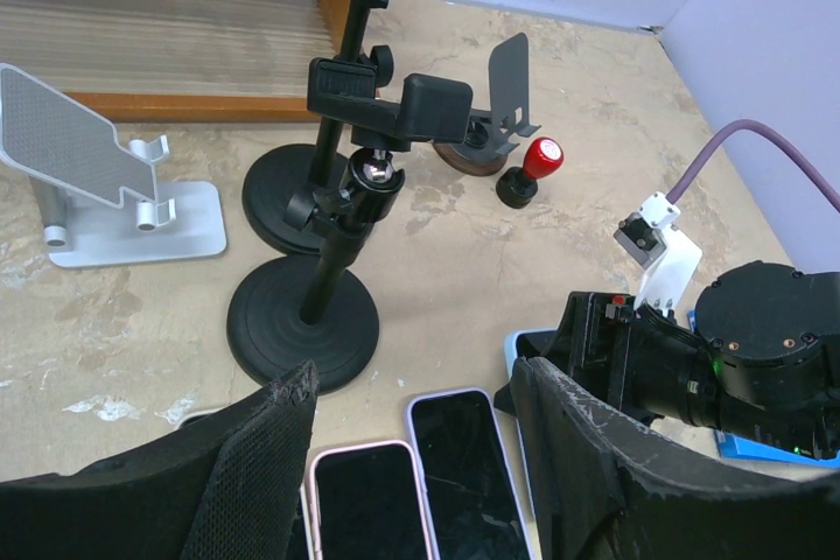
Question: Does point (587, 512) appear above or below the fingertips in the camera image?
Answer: In the camera image, point (587, 512) is below the fingertips.

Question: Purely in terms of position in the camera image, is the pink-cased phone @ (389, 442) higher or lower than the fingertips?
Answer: The pink-cased phone @ (389, 442) is lower in the camera image.

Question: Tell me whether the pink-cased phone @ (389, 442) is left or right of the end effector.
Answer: That's left.

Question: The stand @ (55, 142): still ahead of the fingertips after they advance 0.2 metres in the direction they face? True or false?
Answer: False.

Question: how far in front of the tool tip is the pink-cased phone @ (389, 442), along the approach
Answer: Close to 0.080 metres.

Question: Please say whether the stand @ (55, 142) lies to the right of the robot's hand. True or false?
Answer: False.

